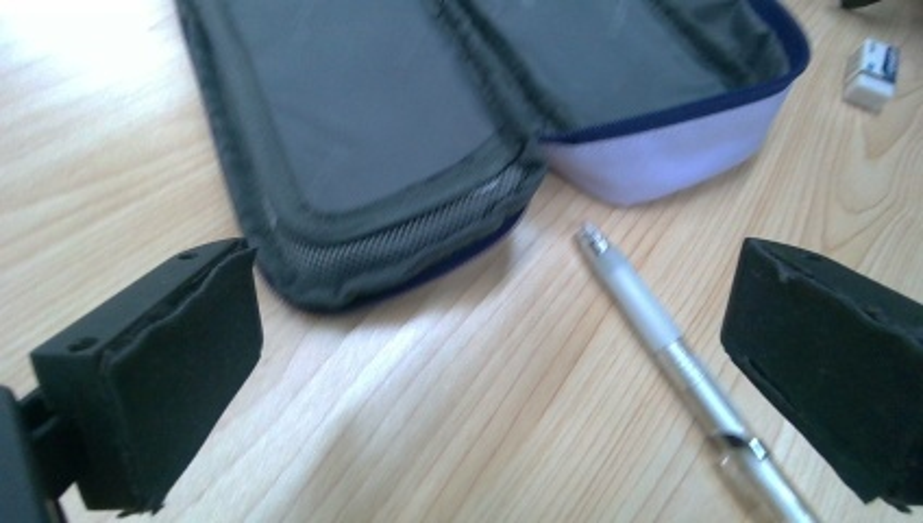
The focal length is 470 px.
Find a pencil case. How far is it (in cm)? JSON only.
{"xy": [399, 112], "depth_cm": 17.1}
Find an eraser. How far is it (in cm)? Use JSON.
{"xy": [876, 57], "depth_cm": 24.7}
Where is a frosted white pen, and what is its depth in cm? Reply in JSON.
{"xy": [758, 480], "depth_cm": 14.5}
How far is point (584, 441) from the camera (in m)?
0.149
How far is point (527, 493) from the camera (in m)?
0.140
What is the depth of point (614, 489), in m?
0.143
